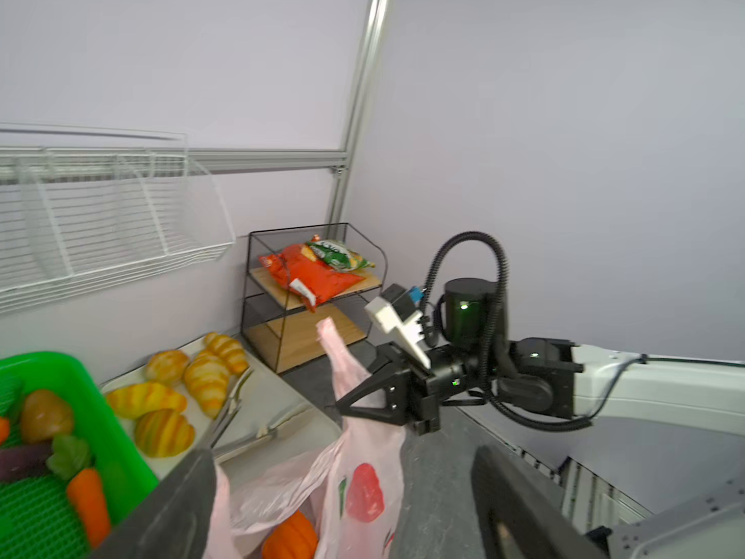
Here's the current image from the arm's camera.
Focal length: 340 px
Specify the displacement of the fingertips to the pink grocery bag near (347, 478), resolved along the gripper's left-right, up-down and forward-back axes. [inches] Format: JSON Count right and up and forward as positive.
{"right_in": 0.5, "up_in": -10.7, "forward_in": 7.2}
